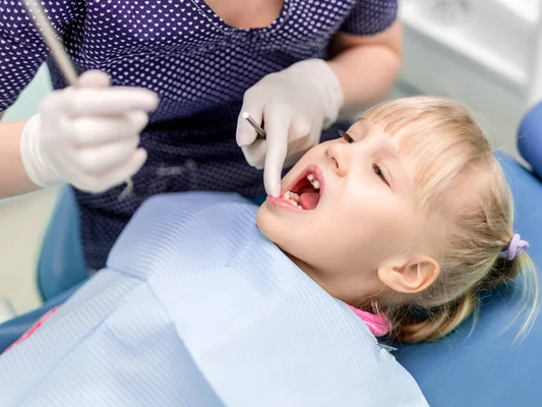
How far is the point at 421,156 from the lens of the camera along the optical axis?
0.86 meters

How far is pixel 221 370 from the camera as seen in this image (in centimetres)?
80

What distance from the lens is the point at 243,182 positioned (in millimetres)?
1146

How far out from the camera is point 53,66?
993mm

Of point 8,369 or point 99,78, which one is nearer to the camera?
point 99,78

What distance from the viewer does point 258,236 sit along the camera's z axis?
907 millimetres

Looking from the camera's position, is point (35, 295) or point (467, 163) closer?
point (467, 163)

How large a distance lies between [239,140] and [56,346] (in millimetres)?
370

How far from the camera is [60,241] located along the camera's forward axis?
1.30 meters

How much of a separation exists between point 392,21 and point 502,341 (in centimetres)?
57

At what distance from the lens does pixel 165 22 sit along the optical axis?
85 cm

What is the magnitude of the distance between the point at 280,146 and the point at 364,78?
10.9 inches

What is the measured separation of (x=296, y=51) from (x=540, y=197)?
464 millimetres

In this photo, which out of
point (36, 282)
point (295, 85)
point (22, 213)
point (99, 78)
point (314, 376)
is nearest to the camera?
point (99, 78)

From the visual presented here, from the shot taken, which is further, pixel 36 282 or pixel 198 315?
pixel 36 282

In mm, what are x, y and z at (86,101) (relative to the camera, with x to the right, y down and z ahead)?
(-178, -99, 620)

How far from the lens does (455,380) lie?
895mm

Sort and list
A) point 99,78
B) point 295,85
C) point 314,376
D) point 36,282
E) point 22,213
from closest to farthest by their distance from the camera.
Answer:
point 99,78 < point 314,376 < point 295,85 < point 36,282 < point 22,213

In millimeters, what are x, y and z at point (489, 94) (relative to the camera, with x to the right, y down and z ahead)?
(581, -291, 1691)

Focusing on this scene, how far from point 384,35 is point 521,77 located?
0.61m

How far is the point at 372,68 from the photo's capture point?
1.10m

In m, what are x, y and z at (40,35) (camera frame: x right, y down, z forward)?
(-0.29, -0.21, 0.81)

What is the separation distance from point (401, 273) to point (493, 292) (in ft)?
0.58
